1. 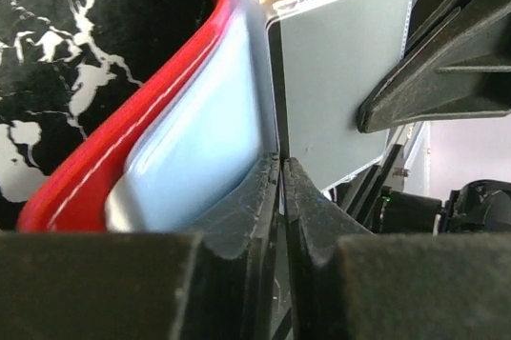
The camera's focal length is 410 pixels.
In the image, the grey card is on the right.
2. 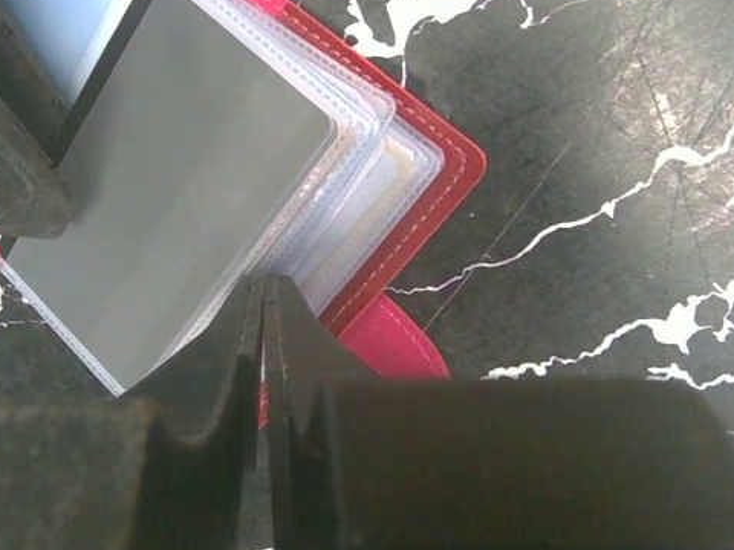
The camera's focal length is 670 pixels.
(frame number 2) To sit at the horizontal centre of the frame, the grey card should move right.
